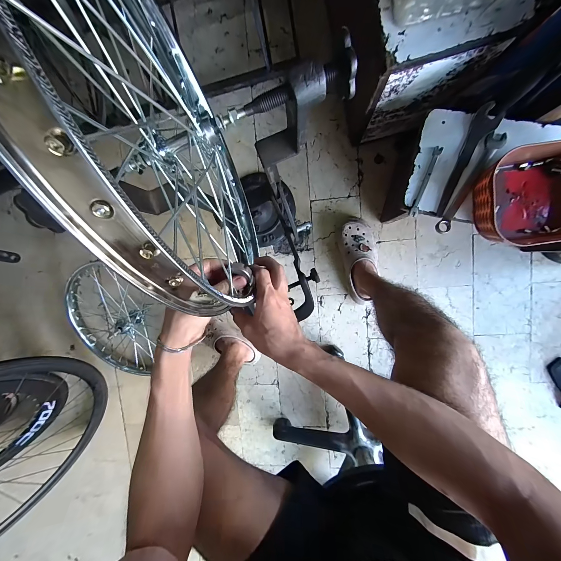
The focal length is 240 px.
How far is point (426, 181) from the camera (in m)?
0.463
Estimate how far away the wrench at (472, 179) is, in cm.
45.9
